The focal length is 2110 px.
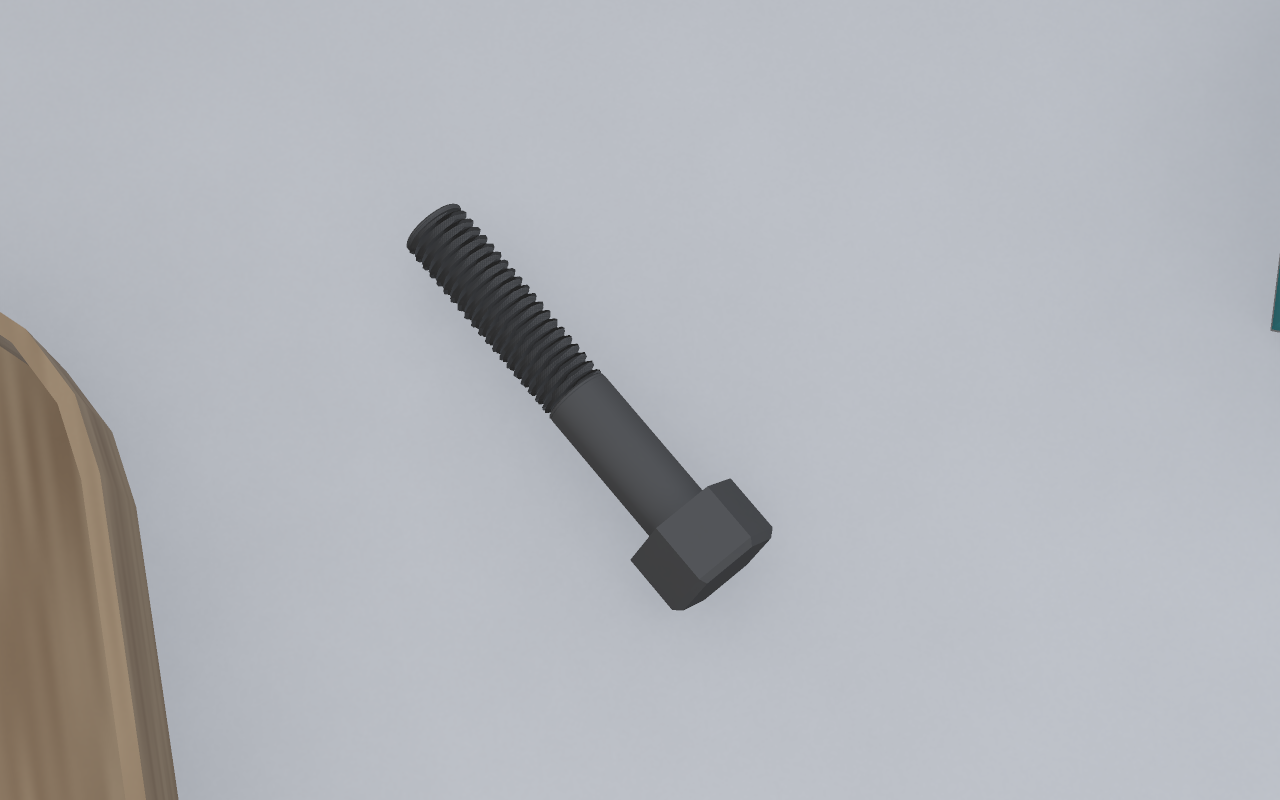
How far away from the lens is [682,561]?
0.924ft

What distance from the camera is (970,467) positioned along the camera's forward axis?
0.301 metres

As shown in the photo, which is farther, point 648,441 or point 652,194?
point 652,194

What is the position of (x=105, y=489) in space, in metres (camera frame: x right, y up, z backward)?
(-0.071, -0.012, -0.280)

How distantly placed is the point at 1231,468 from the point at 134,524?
15.5 centimetres

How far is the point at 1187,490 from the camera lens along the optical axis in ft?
0.984

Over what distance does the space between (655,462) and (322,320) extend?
2.17 inches

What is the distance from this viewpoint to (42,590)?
0.293m

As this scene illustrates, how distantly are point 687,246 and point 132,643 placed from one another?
97 mm

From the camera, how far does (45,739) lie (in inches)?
11.32

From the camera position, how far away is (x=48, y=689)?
0.949 feet

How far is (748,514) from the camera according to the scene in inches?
11.31

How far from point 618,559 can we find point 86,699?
7.5cm

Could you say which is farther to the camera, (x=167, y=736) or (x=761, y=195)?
(x=761, y=195)

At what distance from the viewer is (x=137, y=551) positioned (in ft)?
0.963

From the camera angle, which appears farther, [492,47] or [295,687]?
[492,47]

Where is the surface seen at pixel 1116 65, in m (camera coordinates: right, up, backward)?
(0.071, 0.050, -0.317)
